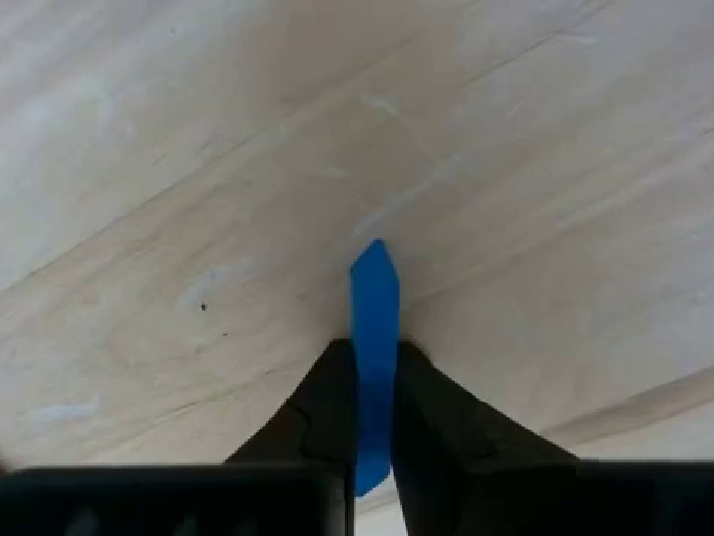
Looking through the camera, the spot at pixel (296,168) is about 0.08 m away.
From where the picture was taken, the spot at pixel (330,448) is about 0.06 m away.
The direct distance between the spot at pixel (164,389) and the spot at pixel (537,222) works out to 0.08 m.
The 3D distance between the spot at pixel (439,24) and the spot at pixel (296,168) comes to 0.03 m.
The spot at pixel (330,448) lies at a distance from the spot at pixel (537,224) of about 0.05 m.
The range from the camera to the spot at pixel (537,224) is 0.09 m.
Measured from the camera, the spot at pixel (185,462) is 0.11 m away.
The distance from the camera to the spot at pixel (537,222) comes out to 0.09 m.
